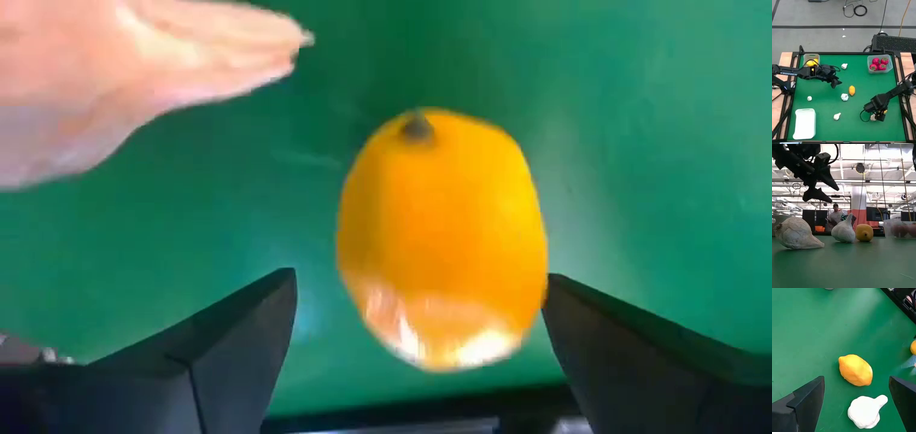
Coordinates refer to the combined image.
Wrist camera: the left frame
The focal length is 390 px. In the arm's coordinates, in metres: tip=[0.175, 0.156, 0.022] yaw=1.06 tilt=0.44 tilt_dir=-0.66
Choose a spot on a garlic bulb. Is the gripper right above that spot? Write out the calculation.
Garlic bulb: at (114, 83)
Going straight down, the gripper lands at: (423, 223)
Offset right in the image ~ -0.059 m
Offset up in the image ~ 0.059 m
Image right, in the arm's axes = (cos(yaw), sin(yaw)) = (cos(1.06), sin(1.06)) = (0.489, 0.872)
Image up, in the arm's axes = (-sin(yaw), cos(yaw)) = (-0.872, 0.489)
Move = offset right * image right + offset up * image up = -0.059 * (0.489, 0.872) + 0.059 * (-0.872, 0.489) = (-0.080, -0.023) m
Target = tip + move = (0.175, 0.156) + (-0.080, -0.023) = (0.095, 0.133) m
Distance to move = sqrt((-0.080)**2 + (-0.023)**2) = 0.083 m
Lined up (within 0.02 m)? 0.083 >= 0.02, so no
